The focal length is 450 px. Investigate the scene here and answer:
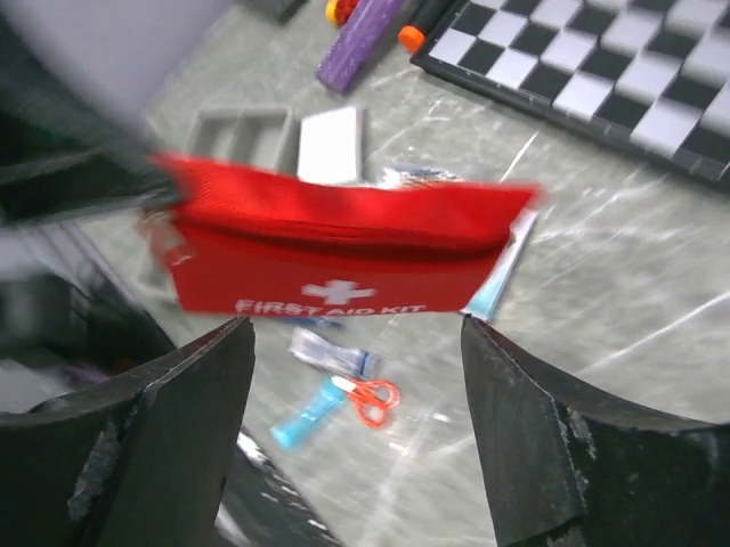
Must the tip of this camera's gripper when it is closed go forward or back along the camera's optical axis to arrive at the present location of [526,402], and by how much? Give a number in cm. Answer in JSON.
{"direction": "back", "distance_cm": 6.3}

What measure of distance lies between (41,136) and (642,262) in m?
0.388

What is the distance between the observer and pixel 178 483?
0.302ft

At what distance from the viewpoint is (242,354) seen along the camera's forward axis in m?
0.134

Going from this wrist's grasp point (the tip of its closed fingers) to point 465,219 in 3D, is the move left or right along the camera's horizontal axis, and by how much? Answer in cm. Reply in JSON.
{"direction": "right", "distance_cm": 4.7}

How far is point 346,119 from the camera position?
0.474 m

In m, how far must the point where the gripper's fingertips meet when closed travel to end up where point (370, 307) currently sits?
0.097

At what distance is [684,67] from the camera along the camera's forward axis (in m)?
0.361

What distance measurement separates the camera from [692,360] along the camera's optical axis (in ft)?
1.043

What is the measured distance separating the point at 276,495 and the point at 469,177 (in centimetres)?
34.2

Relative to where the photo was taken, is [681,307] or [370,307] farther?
[681,307]

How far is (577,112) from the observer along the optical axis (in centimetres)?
38.4

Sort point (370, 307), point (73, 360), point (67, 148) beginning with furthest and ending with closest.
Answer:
point (73, 360)
point (370, 307)
point (67, 148)

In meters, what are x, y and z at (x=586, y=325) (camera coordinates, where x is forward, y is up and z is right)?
(0.351, -0.043, 0.168)

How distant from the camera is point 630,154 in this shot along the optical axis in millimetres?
361

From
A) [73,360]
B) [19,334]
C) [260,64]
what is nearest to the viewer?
[19,334]

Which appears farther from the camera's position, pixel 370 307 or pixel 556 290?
pixel 556 290

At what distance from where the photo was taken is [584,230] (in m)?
0.373

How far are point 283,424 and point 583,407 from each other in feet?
1.261

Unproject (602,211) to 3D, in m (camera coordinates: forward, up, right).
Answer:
(0.372, 0.050, 0.191)

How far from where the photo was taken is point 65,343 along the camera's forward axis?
414 millimetres

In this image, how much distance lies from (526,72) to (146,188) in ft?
1.186

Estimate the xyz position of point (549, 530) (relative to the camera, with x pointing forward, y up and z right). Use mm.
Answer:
(77, -45, 30)

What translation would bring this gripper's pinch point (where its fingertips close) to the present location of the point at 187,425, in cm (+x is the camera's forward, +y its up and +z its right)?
(-5.3, -1.5, -3.5)

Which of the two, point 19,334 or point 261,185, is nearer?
point 261,185

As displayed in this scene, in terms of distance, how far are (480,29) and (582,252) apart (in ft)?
0.818
